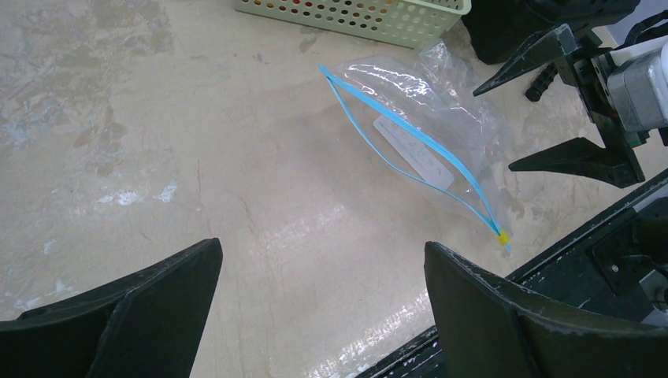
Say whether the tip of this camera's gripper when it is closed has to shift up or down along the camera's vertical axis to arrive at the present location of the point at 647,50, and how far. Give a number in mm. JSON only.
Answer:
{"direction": "up", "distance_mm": 117}

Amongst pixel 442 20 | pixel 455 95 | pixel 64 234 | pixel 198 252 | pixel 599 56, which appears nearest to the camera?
pixel 198 252

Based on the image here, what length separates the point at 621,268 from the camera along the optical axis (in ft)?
1.507

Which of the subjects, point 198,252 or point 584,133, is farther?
point 584,133

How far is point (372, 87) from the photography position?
0.327m

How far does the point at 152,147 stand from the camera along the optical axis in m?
0.349

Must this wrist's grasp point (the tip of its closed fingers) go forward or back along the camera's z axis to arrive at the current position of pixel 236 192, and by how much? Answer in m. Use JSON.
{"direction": "forward", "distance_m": 0.211}

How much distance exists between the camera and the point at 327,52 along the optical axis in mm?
438

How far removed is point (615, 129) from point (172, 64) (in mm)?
434

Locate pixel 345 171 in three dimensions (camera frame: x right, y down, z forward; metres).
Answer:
(0.008, -0.023, 0.400)

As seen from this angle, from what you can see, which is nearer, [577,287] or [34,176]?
[34,176]

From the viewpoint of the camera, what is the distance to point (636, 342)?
44 mm

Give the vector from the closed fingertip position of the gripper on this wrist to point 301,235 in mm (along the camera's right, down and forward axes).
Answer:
(-33, 23, 218)

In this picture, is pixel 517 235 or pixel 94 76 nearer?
pixel 94 76

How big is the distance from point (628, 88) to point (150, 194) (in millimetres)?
400

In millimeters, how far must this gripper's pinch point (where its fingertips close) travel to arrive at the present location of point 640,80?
227

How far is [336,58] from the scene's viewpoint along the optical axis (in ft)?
1.442

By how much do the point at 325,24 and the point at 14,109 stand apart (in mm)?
344

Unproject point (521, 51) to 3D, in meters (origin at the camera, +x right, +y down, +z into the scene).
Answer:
(0.176, -0.133, 0.323)

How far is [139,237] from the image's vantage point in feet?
1.061

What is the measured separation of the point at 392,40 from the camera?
46.0 cm

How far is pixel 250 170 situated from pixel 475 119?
0.999ft

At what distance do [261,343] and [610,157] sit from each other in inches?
14.14

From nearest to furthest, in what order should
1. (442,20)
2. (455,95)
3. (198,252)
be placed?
(198,252), (442,20), (455,95)

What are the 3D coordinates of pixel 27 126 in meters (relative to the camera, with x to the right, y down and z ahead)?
(-0.298, -0.062, 0.323)

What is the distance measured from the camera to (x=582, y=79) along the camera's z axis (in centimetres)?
29.7

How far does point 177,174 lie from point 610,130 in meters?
0.400
